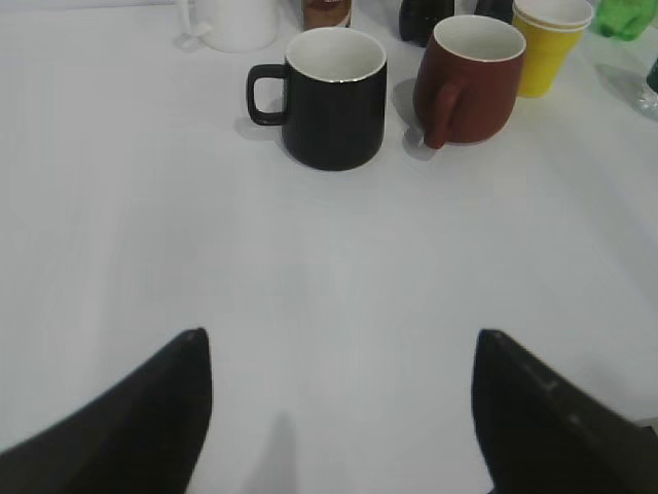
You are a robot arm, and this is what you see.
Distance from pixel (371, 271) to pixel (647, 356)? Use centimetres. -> Roughly 18.0 centimetres in a straight line.
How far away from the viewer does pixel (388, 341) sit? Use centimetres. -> Depth: 32.1 centimetres.
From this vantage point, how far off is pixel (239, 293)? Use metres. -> It's 0.341 metres away.
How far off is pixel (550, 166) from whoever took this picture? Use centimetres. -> About 44.3 centimetres from the camera.
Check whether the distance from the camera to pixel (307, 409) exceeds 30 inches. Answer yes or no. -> No.
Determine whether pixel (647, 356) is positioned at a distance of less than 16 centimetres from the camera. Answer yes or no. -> No.
